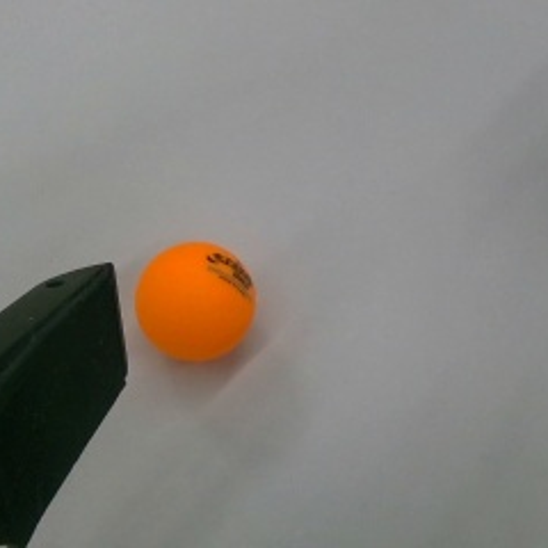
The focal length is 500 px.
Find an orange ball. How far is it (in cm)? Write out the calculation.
Location: (197, 300)
Edge pixels: (135, 302), (254, 302)
Apparent span = 254 - 135 = 119 px
Real span ≈ 3.8 cm
Depth = focal length · real span / apparent span = 500 · 3.8 / 119 = 16.0 cm
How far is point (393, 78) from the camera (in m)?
0.277
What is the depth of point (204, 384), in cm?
17.8
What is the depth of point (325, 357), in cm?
19.3
